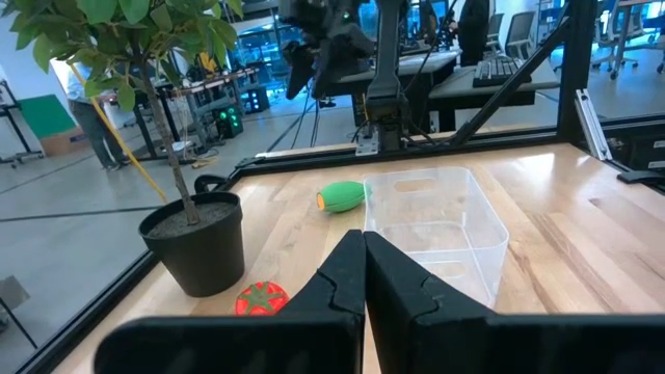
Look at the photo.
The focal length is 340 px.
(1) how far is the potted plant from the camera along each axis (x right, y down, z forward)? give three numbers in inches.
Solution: (-8.6, -5.9, 12.6)
